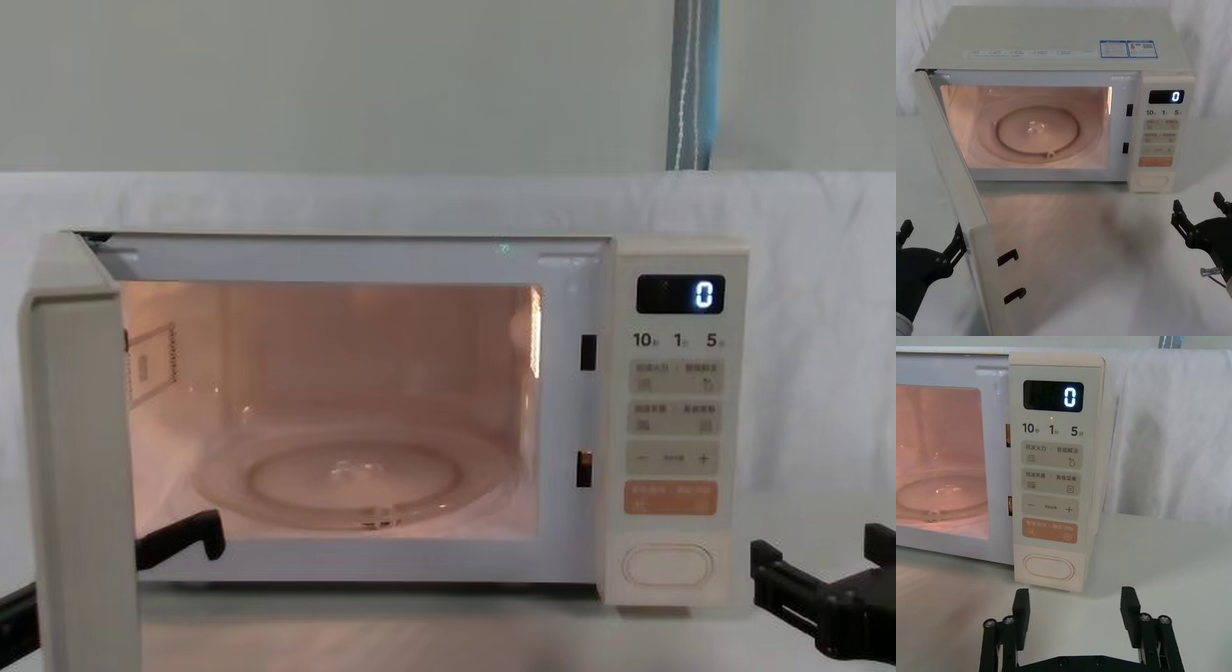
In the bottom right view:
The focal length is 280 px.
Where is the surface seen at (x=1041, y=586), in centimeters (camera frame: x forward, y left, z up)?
(31.9, 2.6, -9.6)

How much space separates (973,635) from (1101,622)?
0.432ft

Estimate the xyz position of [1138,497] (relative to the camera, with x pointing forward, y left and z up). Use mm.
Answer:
(621, -166, 15)

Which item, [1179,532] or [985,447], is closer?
[985,447]

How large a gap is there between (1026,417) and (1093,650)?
226 millimetres

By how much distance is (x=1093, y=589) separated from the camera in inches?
13.34

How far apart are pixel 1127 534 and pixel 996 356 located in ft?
1.115

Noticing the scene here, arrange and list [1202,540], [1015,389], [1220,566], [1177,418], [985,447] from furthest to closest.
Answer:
1. [1177,418]
2. [1202,540]
3. [1220,566]
4. [985,447]
5. [1015,389]

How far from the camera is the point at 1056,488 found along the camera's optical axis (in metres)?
0.267

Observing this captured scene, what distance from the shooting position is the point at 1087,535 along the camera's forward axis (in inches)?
11.09

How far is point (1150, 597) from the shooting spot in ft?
1.089

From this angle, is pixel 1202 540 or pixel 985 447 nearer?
pixel 985 447

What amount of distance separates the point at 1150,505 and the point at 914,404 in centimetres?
54.1

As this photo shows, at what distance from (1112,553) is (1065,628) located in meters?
0.161

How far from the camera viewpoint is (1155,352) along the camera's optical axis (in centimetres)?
52.2

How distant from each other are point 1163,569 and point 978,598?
0.812ft

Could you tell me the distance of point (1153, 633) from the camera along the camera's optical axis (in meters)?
0.143

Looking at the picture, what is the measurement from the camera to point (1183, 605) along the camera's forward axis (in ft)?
1.059

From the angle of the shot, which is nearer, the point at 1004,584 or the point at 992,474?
the point at 992,474

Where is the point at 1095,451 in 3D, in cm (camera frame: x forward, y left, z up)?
(24.8, -2.8, 4.7)

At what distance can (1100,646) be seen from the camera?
26.4 centimetres

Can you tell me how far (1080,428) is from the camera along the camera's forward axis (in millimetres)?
241

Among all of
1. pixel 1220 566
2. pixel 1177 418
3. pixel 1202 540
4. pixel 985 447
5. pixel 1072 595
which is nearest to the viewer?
pixel 985 447
